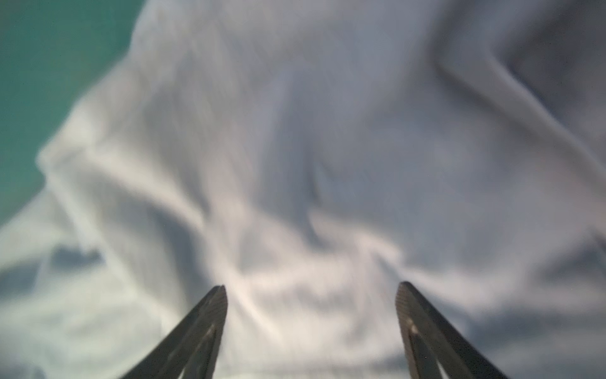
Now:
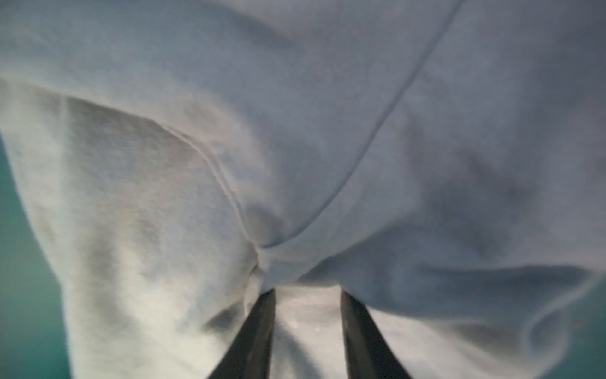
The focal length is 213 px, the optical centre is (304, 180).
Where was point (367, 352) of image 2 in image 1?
on the gripper
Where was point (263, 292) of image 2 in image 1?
moved
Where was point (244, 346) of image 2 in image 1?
on the gripper
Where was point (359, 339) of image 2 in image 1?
on the gripper
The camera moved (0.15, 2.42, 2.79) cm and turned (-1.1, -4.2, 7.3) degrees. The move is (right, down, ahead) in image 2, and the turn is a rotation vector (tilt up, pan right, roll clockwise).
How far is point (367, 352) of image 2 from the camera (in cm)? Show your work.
In image 1: it moves with the camera, so can't triangulate
Estimated depth: about 6.2 cm
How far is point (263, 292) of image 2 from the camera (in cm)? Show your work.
In image 1: it moved, so can't triangulate
Estimated depth: about 8.4 cm
